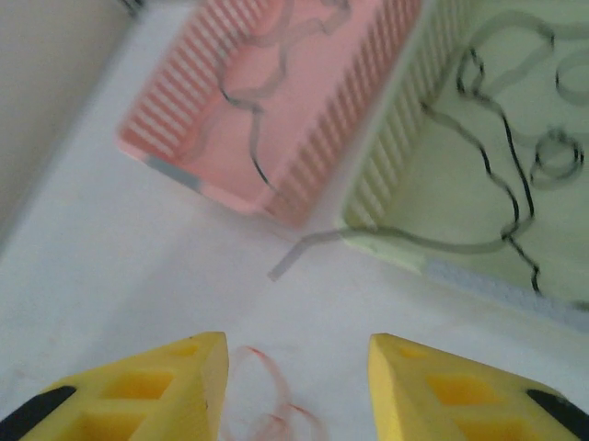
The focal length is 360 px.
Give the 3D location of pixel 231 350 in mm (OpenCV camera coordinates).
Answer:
(-56, 118, 328)

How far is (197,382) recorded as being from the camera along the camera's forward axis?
0.069 m

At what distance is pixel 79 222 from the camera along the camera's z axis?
0.481 m

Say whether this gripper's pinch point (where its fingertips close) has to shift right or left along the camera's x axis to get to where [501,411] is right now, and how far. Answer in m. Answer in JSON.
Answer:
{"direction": "right", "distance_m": 0.033}

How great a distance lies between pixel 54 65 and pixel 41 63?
1.9 centimetres

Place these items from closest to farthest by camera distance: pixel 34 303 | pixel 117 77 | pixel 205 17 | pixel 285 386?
pixel 285 386 → pixel 205 17 → pixel 34 303 → pixel 117 77

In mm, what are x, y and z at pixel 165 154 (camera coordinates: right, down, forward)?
(-146, -75, 413)

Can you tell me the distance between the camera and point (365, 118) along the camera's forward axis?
34.9cm

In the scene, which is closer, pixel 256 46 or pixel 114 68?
pixel 256 46

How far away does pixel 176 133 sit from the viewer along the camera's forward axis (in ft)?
1.361

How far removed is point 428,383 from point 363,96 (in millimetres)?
299

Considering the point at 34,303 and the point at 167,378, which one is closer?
the point at 167,378

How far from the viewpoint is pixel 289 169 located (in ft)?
0.899

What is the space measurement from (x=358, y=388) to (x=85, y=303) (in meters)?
0.334

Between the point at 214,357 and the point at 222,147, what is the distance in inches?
13.94

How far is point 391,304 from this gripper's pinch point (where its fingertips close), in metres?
0.208

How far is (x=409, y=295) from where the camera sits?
0.923 feet

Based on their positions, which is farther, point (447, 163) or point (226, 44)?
point (226, 44)

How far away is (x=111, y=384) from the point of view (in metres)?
0.066

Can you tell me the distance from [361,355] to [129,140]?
30.6 centimetres

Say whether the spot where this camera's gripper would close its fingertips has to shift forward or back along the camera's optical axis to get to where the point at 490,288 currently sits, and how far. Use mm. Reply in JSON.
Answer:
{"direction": "forward", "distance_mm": 95}

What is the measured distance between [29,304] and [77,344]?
11.7cm

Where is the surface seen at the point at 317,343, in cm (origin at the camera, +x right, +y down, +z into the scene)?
(2.0, 10.2, 29.9)

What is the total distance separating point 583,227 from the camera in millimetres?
247

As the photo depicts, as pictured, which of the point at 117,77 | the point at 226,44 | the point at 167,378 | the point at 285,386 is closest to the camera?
the point at 167,378

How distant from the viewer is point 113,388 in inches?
2.61

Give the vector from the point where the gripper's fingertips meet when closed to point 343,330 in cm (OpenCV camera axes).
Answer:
(4.0, 5.6, 19.9)
